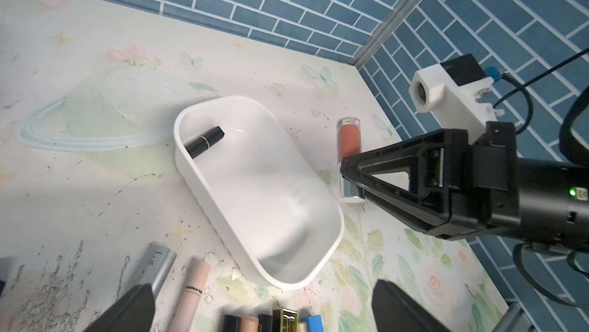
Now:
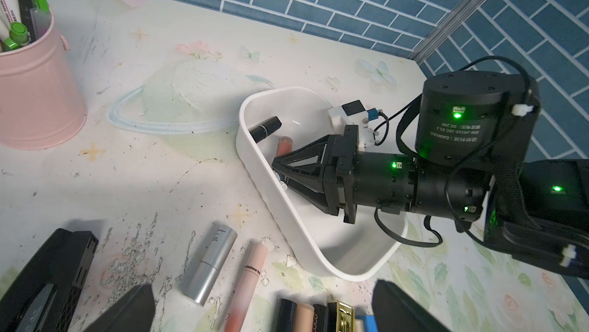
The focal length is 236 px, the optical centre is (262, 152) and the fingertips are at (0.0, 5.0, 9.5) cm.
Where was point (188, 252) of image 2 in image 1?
[121, 280]
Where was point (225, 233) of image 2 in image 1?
[162, 254]
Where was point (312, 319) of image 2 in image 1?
[257, 330]
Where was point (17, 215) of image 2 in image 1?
out of view
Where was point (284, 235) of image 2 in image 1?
[228, 248]
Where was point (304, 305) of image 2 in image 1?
[248, 317]
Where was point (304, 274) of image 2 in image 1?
[249, 285]
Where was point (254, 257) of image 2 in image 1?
[195, 276]
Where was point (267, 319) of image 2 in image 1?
out of view
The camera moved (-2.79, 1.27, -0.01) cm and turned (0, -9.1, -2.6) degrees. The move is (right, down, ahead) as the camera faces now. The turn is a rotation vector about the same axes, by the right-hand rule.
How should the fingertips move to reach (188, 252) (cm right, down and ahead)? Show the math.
Match in image 1: (121, 280)
Lens distortion: small
With the camera's turn undone = (121, 280) rotated by (0, 9.1, 2.6) degrees = (163, 265)
Parallax in x = 163 − 188 = -25 px
Pixels from centre = 163 − 262 = -99 px
Depth = (focal length × move right − pixels from centre × move ahead) ÷ parallax = (236 × (-2.79) − (-99) × (-0.01)) ÷ (-25) = (-658.44 − 0.99) ÷ (-25) = -659.43 ÷ (-25) = 26.4 cm
Right of the camera ≈ -8.3 cm
Down from the camera ≈ 10.4 cm
Offset = (right, down, depth) − fingertips = (-8.3, 10.4, 26.4) − (0.0, 5.0, 9.5) = (-8.3, 5.4, 16.9) cm
Between the fingers? no
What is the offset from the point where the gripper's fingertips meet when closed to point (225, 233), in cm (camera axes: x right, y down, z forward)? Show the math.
Match in image 1: (162, 254)
Lens distortion: small
With the camera's turn undone = (162, 254) rotated by (0, 9.1, 2.6) degrees = (200, 245)
Parallax in x = 200 − 225 = -25 px
Pixels from centre = 200 − 262 = -62 px
Depth = (focal length × move right − pixels from centre × move ahead) ÷ parallax = (236 × (-2.79) − (-62) × (-0.01)) ÷ (-25) = (-658.44 − 0.62) ÷ (-25) = -659.06 ÷ (-25) = 26.4 cm
Right of the camera ≈ -4.1 cm
Down from the camera ≈ 8.4 cm
Offset = (right, down, depth) − fingertips = (-4.1, 8.4, 26.4) − (0.0, 5.0, 9.5) = (-4.1, 3.4, 16.9) cm
Between the fingers? no
